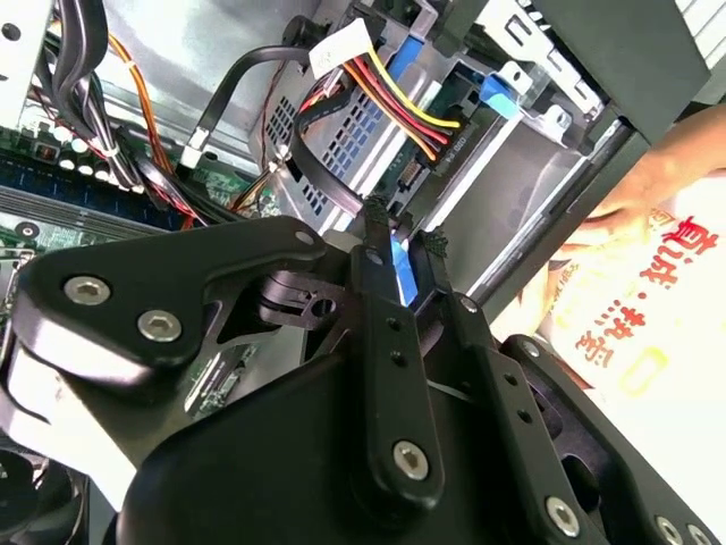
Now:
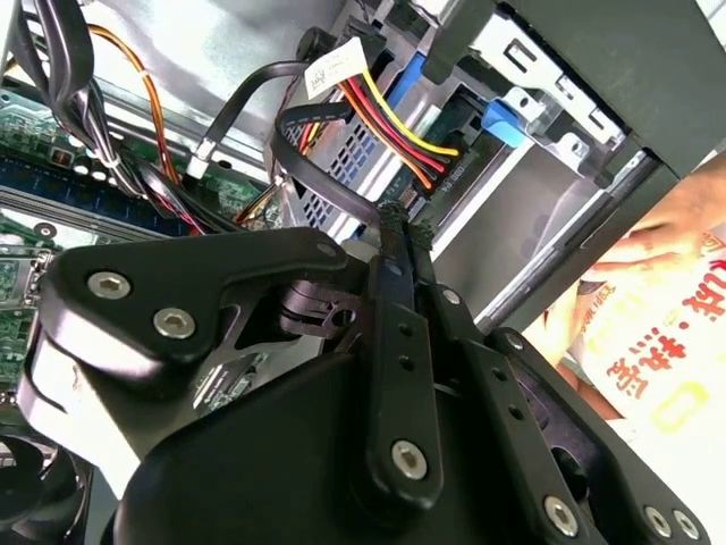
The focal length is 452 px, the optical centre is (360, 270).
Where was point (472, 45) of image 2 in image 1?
[477, 21]
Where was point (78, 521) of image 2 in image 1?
[78, 529]
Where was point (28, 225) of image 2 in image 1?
[9, 225]
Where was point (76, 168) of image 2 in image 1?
[62, 163]
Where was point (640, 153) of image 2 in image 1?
[616, 122]
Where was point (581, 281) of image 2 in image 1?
[554, 256]
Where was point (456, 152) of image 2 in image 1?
[458, 124]
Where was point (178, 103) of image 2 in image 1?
[162, 95]
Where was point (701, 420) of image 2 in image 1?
[663, 381]
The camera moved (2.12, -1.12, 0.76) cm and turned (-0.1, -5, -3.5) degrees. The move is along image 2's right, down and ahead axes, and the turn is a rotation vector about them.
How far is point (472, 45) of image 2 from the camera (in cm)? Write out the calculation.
Same point in image 1: (477, 21)
Lens distortion: small
With the camera's turn undone = (477, 21) rotated by (0.1, 5, 3.5) degrees = (536, 22)
Parallax in x = 536 - 472 = 64 px
Pixels from centre = 536 - 360 = 176 px
Depth = (focal length · move right - pixels from centre · move ahead) / parallax = (452 · 2.12 - 176 · 0.76) / 64 = (958.24 - 133.76) / 64 = 824.48 / 64 = 12.9 cm
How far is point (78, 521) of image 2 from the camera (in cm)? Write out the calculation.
Same point in image 1: (78, 529)
Lens distortion: small
With the camera's turn undone = (78, 529) rotated by (0.1, 5, 3.5) degrees = (116, 500)
Parallax in x = 116 - 78 = 38 px
Pixels from centre = 116 - 360 = -244 px
Depth = (focal length · move right - pixels from centre · move ahead) / parallax = (452 · 2.12 - (-244) · 0.76) / 38 = (958.24 - (-185.44)) / 38 = 1143.68 / 38 = 30.1 cm
